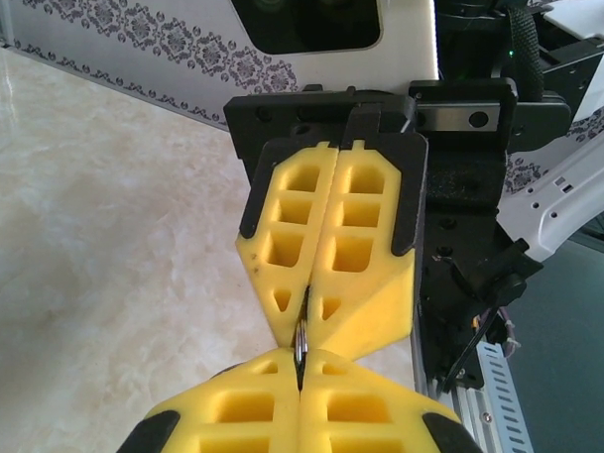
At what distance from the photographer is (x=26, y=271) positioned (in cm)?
35.5

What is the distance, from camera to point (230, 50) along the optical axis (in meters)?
0.629

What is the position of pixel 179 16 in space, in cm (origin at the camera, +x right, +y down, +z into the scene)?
(-19.2, -32.9, 60.5)

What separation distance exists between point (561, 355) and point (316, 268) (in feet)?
1.863

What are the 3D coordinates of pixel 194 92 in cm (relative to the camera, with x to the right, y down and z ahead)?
(-18.9, -23.6, 68.5)

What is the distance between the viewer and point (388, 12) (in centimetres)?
11.1

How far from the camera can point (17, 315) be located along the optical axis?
0.326 metres

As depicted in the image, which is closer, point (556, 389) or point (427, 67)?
point (427, 67)

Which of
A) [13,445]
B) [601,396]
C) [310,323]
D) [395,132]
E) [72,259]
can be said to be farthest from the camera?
[601,396]

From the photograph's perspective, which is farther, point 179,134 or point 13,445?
point 179,134

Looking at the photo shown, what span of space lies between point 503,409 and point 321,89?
435 mm

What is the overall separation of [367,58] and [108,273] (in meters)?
0.347

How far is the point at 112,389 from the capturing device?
1.023 feet

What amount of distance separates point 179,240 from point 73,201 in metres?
0.122

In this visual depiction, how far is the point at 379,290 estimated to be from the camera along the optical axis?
9.6 centimetres

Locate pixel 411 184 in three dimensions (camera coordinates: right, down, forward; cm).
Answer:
(3.0, -1.1, 10.7)

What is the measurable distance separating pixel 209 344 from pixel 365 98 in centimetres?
30.1

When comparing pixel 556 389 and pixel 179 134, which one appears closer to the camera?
pixel 556 389

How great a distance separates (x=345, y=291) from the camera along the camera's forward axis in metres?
0.097

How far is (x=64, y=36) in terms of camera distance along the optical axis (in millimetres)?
646

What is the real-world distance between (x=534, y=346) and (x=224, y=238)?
43.0 centimetres

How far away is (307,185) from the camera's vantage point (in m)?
0.122

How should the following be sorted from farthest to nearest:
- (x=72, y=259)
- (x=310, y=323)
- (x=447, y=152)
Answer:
1. (x=72, y=259)
2. (x=447, y=152)
3. (x=310, y=323)
